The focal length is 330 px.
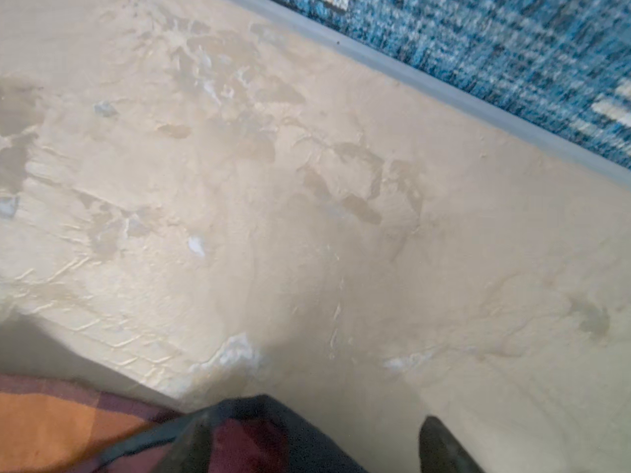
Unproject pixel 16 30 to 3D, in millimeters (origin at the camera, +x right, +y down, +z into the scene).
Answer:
(-133, -85, 152)

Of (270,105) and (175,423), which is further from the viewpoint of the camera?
(270,105)

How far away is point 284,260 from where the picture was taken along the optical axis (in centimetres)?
14.4

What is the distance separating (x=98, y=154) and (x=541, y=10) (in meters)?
0.203

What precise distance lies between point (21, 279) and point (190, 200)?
70 mm

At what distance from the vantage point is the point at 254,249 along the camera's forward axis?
14.4cm

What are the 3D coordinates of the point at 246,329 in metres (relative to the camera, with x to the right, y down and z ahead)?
(-0.028, 0.036, 0.136)

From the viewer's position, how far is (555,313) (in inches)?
6.09

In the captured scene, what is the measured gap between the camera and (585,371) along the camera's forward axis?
0.493 feet

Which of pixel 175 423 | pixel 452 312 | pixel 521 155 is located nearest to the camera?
pixel 175 423

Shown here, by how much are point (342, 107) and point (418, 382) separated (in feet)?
0.403

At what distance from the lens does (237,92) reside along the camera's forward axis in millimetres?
159

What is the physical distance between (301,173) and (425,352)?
0.092m

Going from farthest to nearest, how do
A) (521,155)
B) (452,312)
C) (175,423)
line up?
(521,155)
(452,312)
(175,423)

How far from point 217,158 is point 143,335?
7.6cm

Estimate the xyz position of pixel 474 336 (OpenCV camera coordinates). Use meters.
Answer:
(0.071, 0.042, 0.147)

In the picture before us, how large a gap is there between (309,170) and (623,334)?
0.545ft

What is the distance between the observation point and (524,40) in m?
0.166

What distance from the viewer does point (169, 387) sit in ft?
0.420

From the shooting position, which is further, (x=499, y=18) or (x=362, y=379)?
(x=499, y=18)

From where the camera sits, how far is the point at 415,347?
14.3cm

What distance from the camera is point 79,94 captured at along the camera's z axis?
0.149 meters

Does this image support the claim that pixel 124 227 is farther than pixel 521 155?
No
